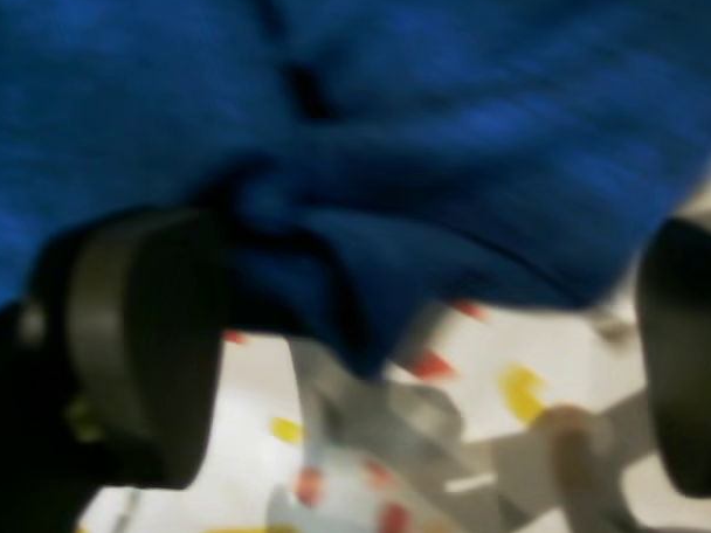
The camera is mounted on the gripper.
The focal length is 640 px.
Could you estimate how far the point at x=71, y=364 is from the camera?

approx. 7.4 centimeters

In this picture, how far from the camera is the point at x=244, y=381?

approx. 15.2 centimeters

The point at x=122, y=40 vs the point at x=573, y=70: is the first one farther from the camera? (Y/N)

Y

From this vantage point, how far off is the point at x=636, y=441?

approx. 11.2 centimeters

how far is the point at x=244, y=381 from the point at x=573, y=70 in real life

approx. 10.1 centimeters

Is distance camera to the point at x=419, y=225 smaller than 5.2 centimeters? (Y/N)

N

